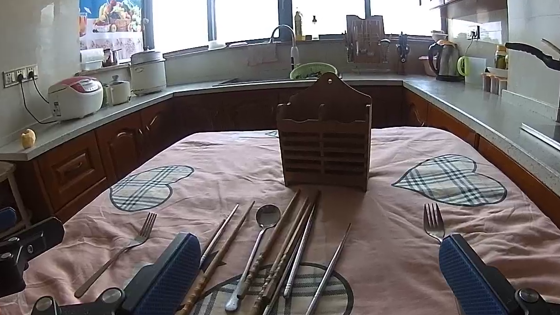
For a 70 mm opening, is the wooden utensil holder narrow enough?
no
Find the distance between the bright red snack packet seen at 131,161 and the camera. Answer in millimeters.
bright red snack packet not visible
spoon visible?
yes
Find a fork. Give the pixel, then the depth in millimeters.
115,256, 288 mm
